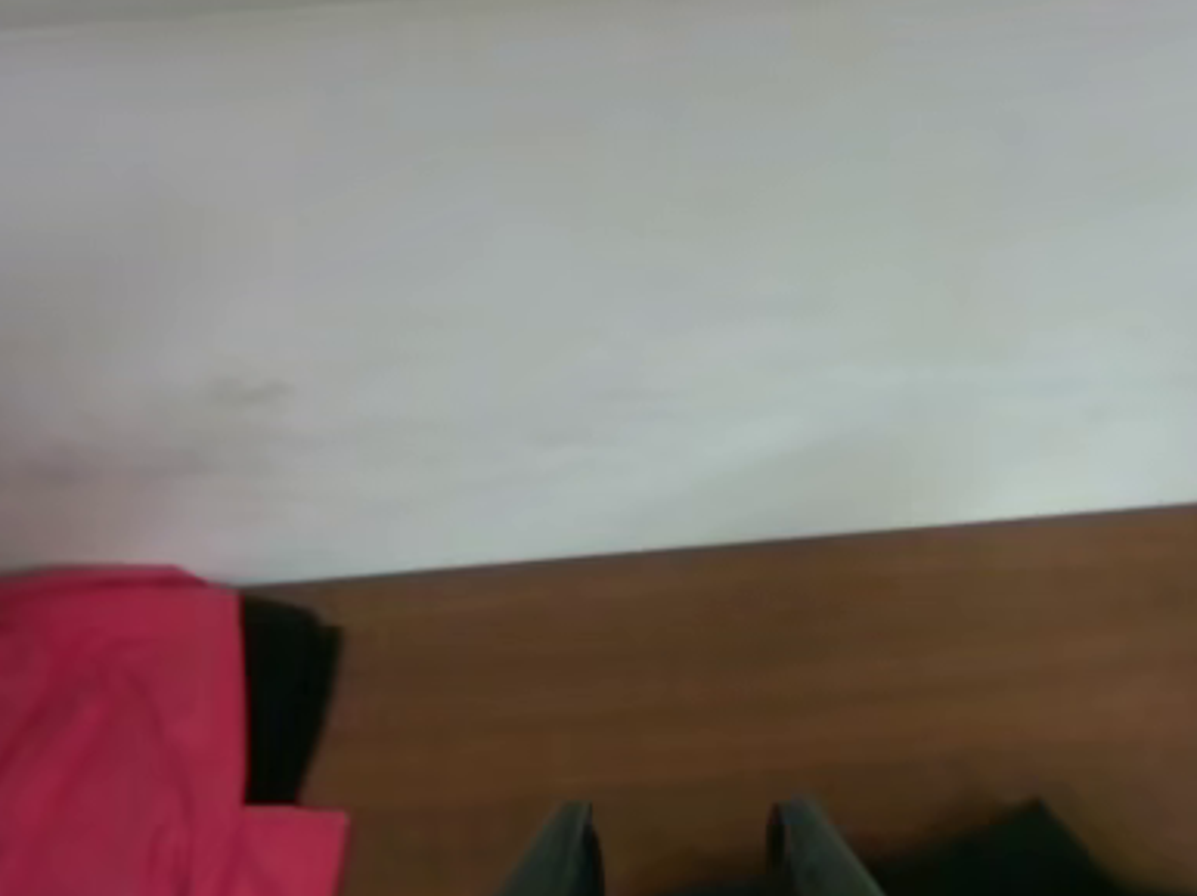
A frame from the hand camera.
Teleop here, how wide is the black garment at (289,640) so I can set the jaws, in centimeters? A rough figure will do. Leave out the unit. 5
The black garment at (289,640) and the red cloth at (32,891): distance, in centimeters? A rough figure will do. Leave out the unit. 17
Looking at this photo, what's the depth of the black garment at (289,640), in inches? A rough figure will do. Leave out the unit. 23
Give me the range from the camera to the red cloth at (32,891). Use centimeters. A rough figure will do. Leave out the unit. 49
